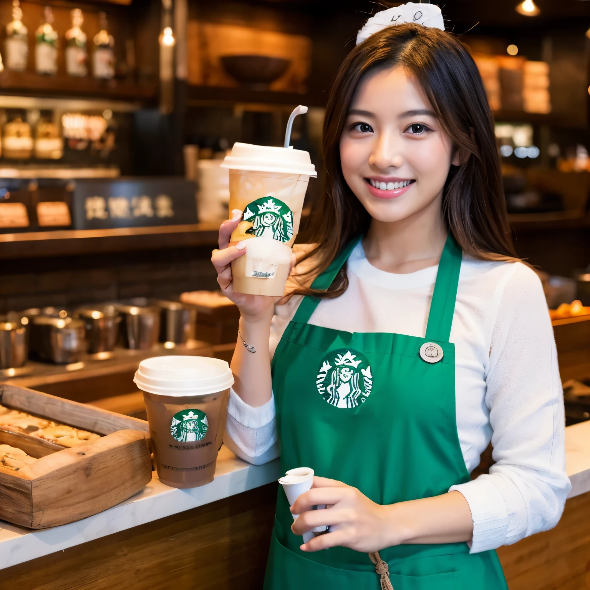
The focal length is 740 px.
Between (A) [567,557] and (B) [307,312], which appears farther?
(A) [567,557]

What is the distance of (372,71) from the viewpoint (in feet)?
4.42

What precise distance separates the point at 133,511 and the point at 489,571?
0.64 meters

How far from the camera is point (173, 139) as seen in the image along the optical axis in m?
3.62

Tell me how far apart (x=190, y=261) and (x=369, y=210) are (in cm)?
283

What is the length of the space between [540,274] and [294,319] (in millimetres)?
1572

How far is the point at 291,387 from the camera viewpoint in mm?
1382

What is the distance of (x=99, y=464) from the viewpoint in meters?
1.13

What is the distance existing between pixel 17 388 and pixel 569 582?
137cm

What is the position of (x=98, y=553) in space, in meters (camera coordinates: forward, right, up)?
(1.22, -0.32, -0.43)

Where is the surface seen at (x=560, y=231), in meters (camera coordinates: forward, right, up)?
(5.61, 2.02, 0.48)

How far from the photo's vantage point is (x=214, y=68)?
4.04m

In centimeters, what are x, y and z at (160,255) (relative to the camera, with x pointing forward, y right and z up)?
(395, -72, 21)

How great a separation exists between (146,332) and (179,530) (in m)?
1.93

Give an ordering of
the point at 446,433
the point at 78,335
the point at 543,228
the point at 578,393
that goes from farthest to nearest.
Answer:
1. the point at 543,228
2. the point at 78,335
3. the point at 578,393
4. the point at 446,433

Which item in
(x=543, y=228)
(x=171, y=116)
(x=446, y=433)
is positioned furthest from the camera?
(x=543, y=228)

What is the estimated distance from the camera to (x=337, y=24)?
4191 millimetres

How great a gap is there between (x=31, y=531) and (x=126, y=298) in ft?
9.24

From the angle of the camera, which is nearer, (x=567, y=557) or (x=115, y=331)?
(x=567, y=557)

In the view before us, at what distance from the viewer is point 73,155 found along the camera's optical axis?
3.68 meters

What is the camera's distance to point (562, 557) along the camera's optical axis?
178cm

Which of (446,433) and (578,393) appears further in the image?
(578,393)

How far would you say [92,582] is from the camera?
123 centimetres
